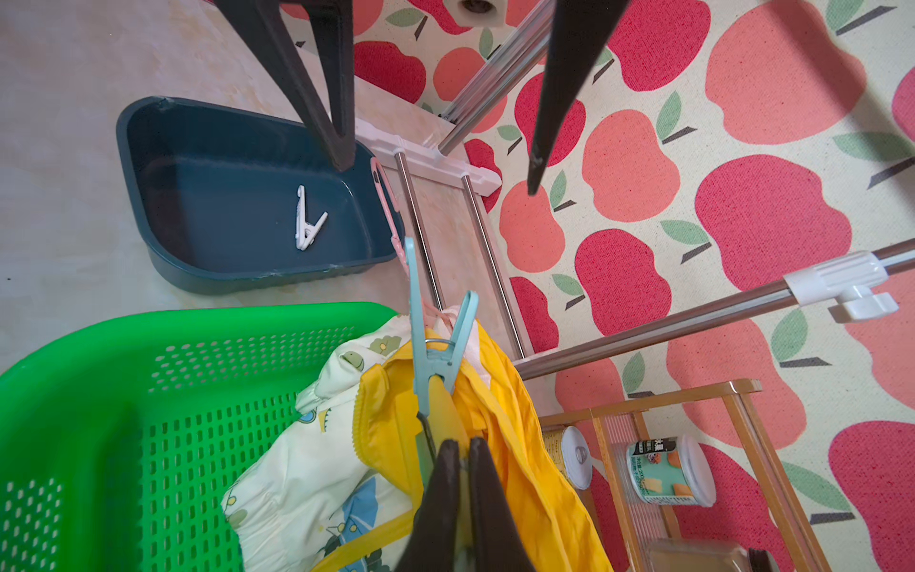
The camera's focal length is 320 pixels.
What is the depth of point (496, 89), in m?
0.475
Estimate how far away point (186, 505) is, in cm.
23.3
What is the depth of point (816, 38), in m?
0.407
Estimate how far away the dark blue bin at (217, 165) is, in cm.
33.1
